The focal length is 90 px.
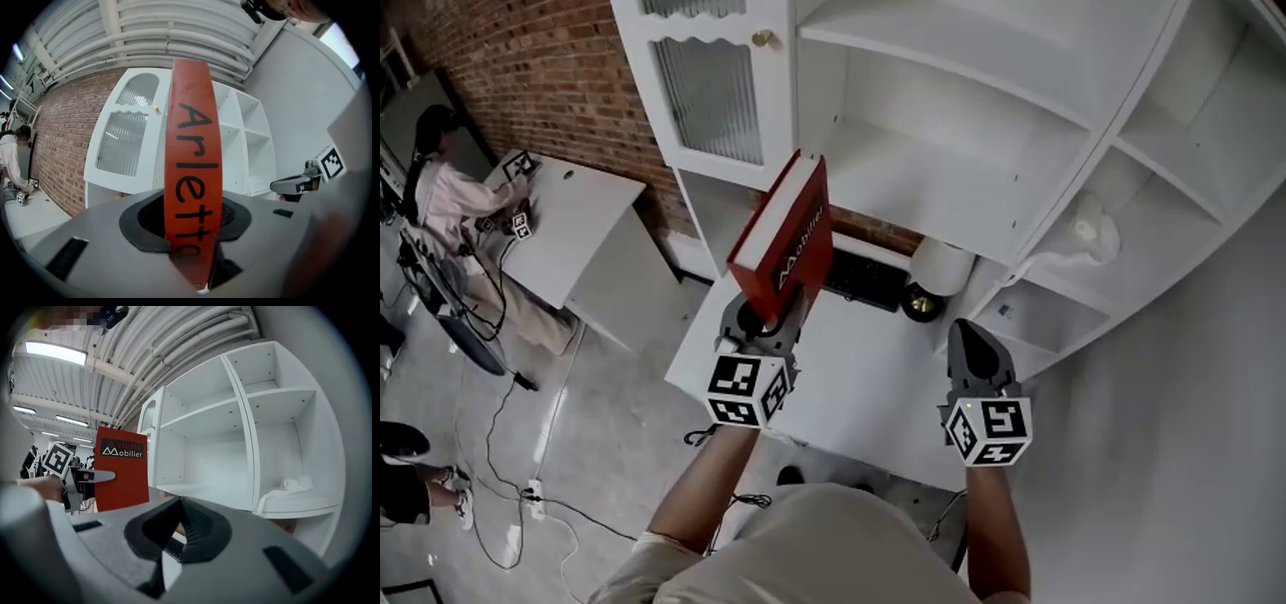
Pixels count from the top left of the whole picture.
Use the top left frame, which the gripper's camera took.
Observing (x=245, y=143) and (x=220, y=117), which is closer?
(x=245, y=143)

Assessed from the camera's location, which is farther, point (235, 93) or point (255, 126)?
point (255, 126)

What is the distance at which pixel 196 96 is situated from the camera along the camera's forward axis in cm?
8.0

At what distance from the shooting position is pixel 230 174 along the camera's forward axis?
45.3cm

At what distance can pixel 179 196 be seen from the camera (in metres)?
0.06

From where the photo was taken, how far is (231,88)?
1.628 feet

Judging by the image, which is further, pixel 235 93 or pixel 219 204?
pixel 235 93

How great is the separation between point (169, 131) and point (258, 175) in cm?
72.7

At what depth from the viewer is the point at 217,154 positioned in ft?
0.23

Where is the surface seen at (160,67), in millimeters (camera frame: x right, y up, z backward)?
(-321, 1003, -842)

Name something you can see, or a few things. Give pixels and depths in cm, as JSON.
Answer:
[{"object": "book", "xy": [192, 174], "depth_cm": 6.6}]

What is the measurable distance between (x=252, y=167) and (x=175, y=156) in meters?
0.75

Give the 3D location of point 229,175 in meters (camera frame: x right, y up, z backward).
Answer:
(0.249, -0.163, -0.461)

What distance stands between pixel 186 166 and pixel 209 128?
0.125 feet

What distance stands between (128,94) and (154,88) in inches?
5.16

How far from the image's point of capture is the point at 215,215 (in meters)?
0.06

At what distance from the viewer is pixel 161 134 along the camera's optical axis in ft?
1.12

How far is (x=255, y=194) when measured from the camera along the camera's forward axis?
0.33 m
